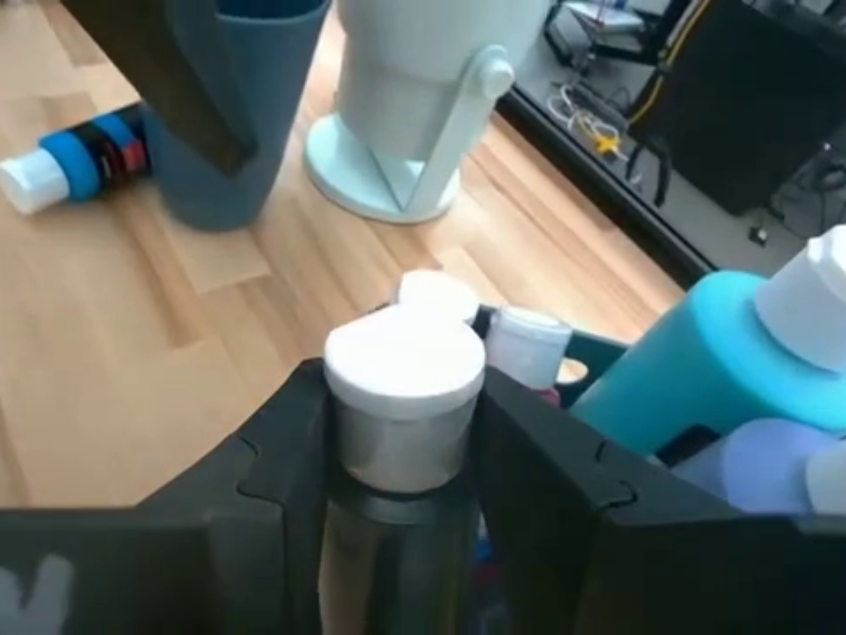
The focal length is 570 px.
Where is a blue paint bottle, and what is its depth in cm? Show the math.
Location: (89, 157)
Endpoints: (65, 130), (90, 198)
Size in the image = sqrt((90 - 65)^2 + (198 - 130)^2) = 72 px
True size: about 3.4 cm
Depth = focal length * true size / size in the image = 570 * 3.4 / 72 = 26.9 cm
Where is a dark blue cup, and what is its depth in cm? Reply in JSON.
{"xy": [274, 27], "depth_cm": 21.4}
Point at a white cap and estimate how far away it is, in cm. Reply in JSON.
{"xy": [841, 302], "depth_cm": 12.2}
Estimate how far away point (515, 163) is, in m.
0.42
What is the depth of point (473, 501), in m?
0.10
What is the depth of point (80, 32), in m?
0.39
